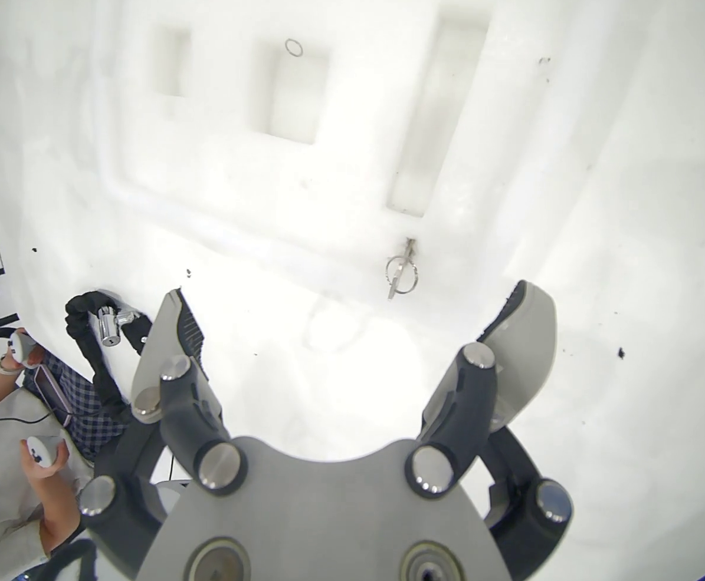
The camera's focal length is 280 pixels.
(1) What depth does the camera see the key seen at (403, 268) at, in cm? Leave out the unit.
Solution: 16.5
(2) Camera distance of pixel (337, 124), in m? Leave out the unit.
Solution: 0.152
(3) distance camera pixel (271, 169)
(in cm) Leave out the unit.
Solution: 17.2
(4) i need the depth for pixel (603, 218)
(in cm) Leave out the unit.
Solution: 15.3
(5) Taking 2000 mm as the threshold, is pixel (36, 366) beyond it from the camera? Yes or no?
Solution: no
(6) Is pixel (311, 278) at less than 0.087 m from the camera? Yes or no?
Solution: no
